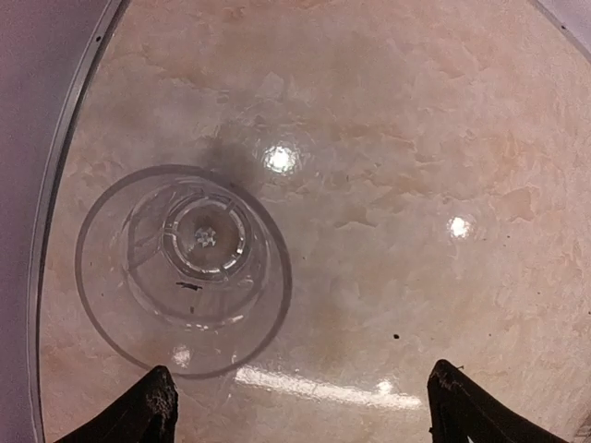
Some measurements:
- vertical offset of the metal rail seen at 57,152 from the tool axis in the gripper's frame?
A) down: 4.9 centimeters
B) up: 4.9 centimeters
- B)
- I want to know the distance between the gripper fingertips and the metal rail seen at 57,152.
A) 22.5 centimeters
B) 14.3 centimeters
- A)
